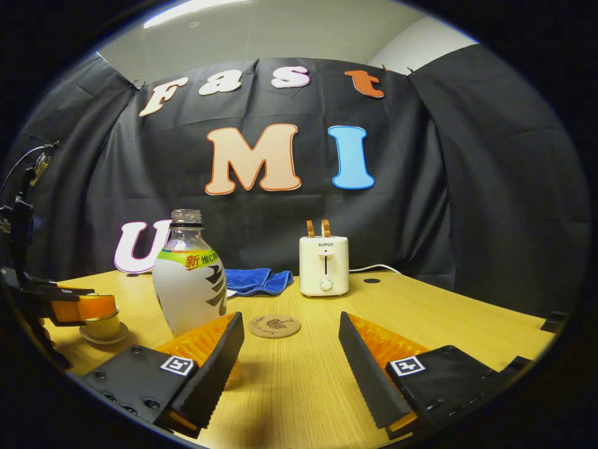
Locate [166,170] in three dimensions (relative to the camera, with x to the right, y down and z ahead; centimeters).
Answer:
(-56.1, -26.4, 67.5)

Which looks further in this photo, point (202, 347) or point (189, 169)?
point (189, 169)

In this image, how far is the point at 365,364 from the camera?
2.95 inches

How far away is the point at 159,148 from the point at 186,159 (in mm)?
195

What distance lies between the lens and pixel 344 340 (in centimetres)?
11.9

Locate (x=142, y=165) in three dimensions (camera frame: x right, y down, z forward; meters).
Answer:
(-0.722, -0.318, 0.671)

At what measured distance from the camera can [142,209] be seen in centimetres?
67.1

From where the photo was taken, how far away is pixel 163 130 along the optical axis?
0.67 m

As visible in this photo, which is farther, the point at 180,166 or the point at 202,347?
the point at 180,166

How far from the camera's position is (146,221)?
67.2cm

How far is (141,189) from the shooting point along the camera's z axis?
67.1 cm

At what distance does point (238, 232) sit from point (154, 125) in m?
0.79

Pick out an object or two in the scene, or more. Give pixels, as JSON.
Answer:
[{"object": "wooden table", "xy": [456, 312]}, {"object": "round coaster", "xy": [273, 326]}, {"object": "white toaster", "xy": [322, 265]}, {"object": "teacup", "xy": [103, 326]}, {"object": "uncapped water bottle", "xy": [187, 280]}]

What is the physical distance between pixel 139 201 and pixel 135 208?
0.144 ft

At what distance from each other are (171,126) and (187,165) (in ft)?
0.93

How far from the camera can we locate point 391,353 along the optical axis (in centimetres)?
7.9

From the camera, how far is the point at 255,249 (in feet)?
2.21
